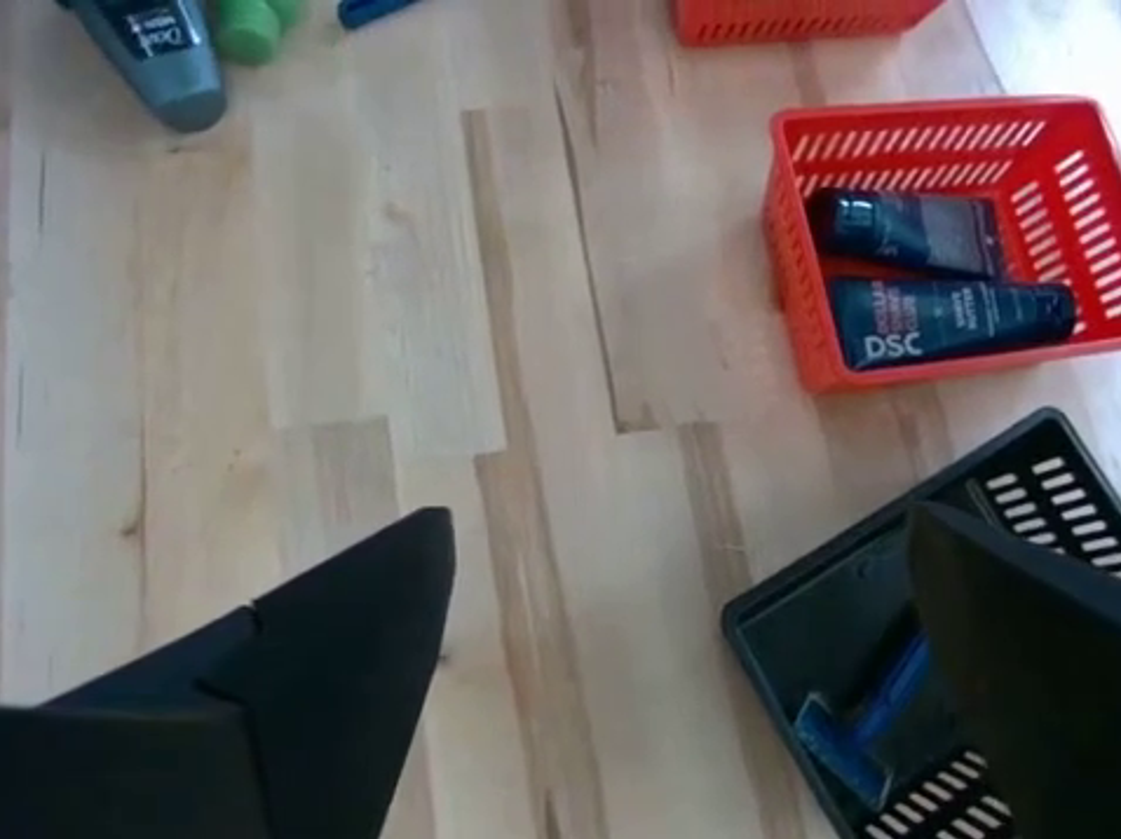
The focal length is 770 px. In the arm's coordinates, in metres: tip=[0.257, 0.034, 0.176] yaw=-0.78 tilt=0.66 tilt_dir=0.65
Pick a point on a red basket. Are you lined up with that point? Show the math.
Red basket: at (1021, 153)
Where the gripper would land if lowered straight down: (600, 609)
Offset right in the image ~ 0.188 m
Offset up in the image ~ 0.201 m
Image right, in the arm's axes = (cos(yaw), sin(yaw)) = (cos(-0.78), sin(-0.78)) = (0.711, -0.703)
Image up, in the arm's axes = (-sin(yaw), cos(yaw)) = (0.703, 0.711)
Move = offset right * image right + offset up * image up = 0.188 * (0.711, -0.703) + 0.201 * (0.703, 0.711) = (0.275, 0.011) m
Target = tip + move = (0.257, 0.034) + (0.275, 0.011) = (0.532, 0.045) m
Distance to move = sqrt(0.275**2 + 0.011**2) = 0.275 m
Lined up (within 0.02 m)? 0.275 >= 0.02, so no
